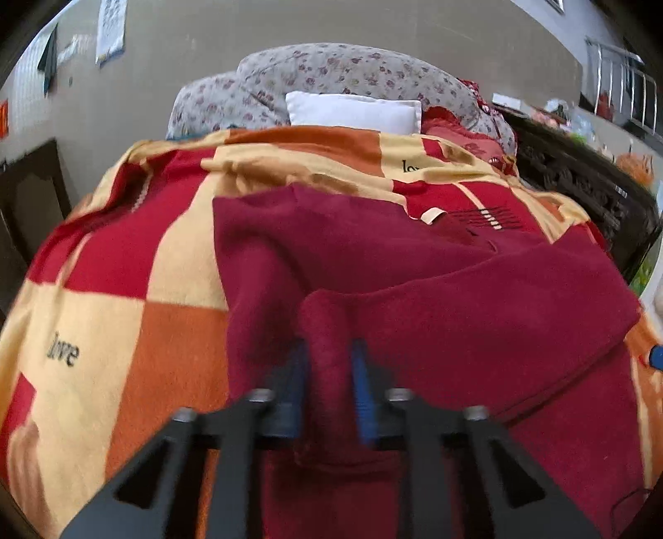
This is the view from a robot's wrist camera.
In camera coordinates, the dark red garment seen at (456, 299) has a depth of 13.2 cm.
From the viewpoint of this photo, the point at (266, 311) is 11.3 cm away.
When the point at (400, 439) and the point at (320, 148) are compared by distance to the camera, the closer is the point at (400, 439).
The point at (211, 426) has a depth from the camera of 6.5 cm.
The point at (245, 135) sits 31.9 cm from the camera.
